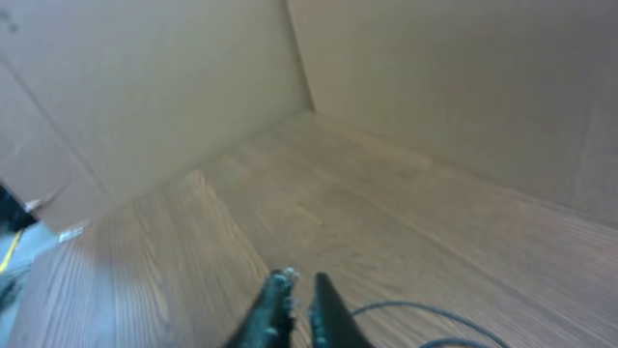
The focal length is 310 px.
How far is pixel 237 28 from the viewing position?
2.769 feet

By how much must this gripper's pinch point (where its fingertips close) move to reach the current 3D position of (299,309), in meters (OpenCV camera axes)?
(-0.009, 0.152, 0.332)

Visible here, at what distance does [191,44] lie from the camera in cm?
80.7

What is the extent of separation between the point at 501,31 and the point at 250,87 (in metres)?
0.68

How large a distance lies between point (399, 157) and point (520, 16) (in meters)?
0.33

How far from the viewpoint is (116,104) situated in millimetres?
773

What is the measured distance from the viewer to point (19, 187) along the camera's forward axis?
2.403ft

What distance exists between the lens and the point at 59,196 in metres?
0.78

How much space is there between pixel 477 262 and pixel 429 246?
6.4cm

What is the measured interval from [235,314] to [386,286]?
0.22 m

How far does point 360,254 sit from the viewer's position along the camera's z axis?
0.47 m

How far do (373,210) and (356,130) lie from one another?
0.31 m

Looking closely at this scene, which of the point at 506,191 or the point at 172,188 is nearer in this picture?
the point at 506,191

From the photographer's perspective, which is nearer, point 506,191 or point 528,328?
point 528,328

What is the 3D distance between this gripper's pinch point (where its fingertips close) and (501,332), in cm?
34.3

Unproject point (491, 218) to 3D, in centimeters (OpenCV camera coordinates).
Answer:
(27.1, 6.8, 45.4)

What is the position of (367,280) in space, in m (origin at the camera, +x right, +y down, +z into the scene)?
(0.084, 0.149, 0.432)

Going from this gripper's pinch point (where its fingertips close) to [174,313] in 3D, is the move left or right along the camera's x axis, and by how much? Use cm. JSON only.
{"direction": "left", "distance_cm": 20.6}

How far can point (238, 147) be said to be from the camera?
37.06 inches

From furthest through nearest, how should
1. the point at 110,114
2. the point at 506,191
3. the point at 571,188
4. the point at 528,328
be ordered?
the point at 110,114 > the point at 506,191 > the point at 571,188 > the point at 528,328

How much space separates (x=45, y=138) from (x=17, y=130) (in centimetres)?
5.0

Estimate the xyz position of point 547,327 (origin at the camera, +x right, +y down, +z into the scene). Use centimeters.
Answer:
(25.0, 16.0, 32.2)

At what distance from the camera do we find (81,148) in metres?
0.77

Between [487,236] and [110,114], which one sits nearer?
[487,236]

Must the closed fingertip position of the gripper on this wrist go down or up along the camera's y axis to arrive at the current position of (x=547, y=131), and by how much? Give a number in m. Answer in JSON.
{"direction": "up", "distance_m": 0.087}

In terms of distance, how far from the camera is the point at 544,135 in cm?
40.8

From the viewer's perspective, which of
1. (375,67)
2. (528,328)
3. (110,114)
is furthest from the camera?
(110,114)
